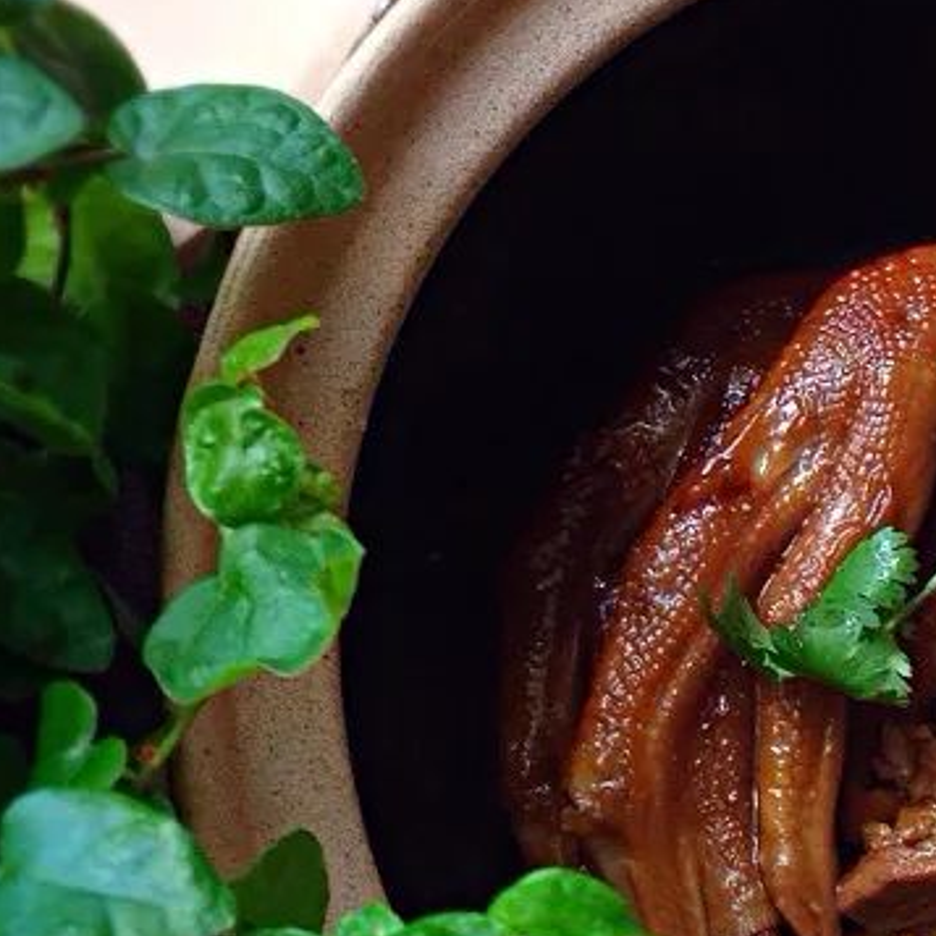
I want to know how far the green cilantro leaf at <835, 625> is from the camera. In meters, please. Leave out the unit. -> 0.399
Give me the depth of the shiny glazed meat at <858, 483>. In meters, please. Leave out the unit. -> 0.405
